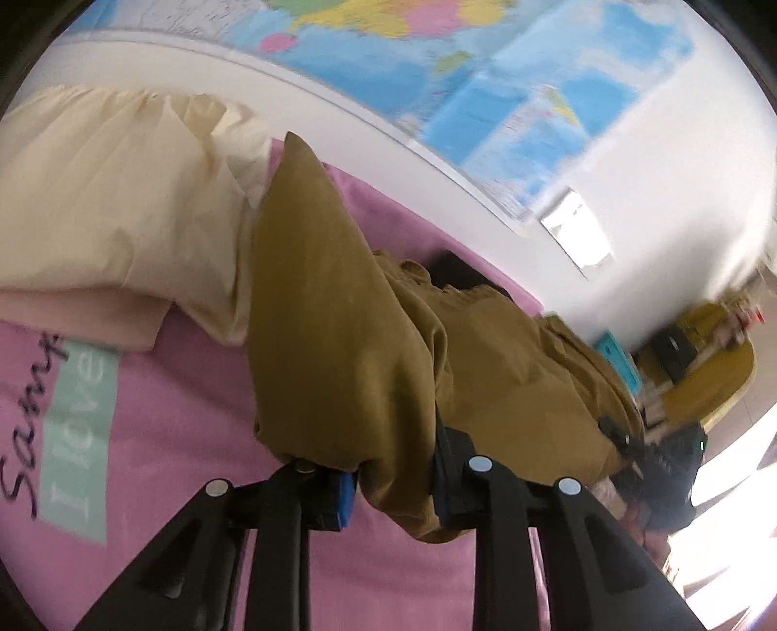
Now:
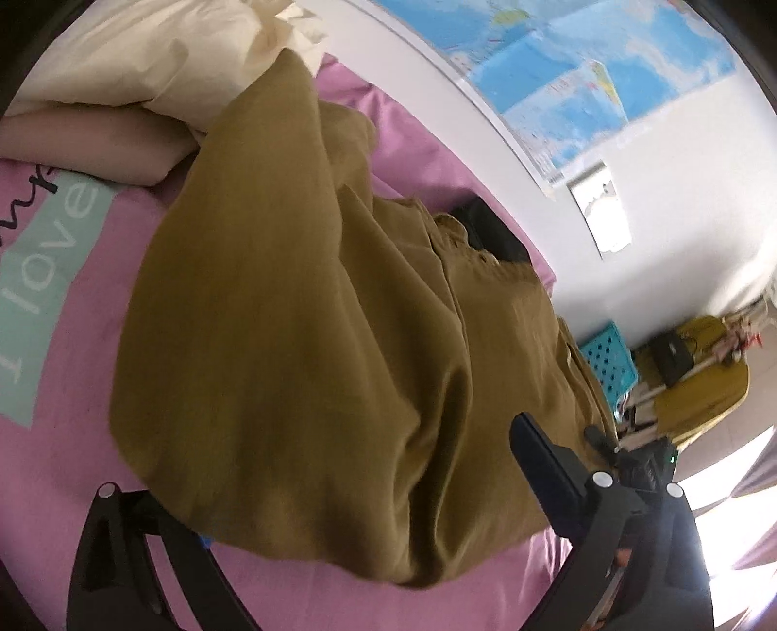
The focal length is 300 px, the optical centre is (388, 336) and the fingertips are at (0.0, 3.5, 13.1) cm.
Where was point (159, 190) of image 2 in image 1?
[154, 354]
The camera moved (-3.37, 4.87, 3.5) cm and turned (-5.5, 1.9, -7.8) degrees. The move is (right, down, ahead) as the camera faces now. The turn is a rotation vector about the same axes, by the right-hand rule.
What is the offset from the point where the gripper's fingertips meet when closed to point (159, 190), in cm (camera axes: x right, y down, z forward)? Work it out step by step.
Same point in image 1: (154, 354)
Lens distortion: too large to triangulate
Estimated depth ≈ 11.3 cm
Right of the camera ≈ -12.5 cm
Down from the camera ≈ -8.0 cm
From the fingertips = (right, down, depth) - fingertips = (-12.5, -8.0, 11.3) - (0.0, 3.5, 13.1) = (-12.5, -11.5, -1.8) cm
Between the fingers? no
